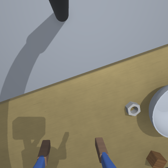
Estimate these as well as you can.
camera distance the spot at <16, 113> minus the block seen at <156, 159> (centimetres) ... -5.3
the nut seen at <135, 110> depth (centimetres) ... 36.7
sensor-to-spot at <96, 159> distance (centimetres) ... 40.8
